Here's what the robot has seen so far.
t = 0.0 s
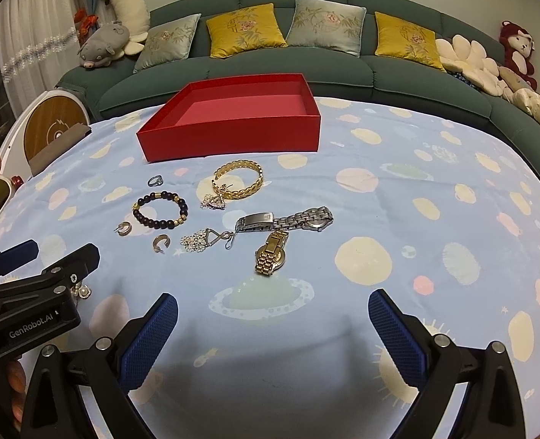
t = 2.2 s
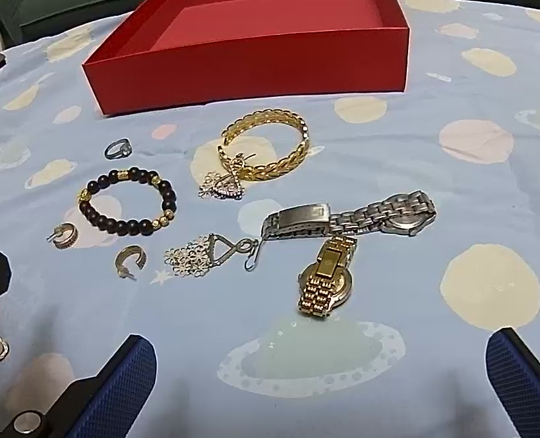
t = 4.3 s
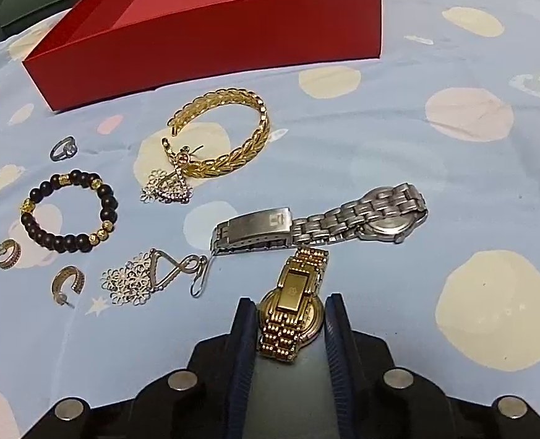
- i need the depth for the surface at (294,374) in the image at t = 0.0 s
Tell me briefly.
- Looks like 122 mm.
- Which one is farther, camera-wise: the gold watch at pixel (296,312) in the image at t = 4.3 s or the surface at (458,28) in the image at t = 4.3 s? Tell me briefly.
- I'd go with the surface at (458,28) in the image at t = 4.3 s.
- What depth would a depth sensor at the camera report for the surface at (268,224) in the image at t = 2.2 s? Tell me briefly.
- The depth is 199 mm.
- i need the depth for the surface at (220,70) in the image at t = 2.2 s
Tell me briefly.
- Roughly 268 mm.
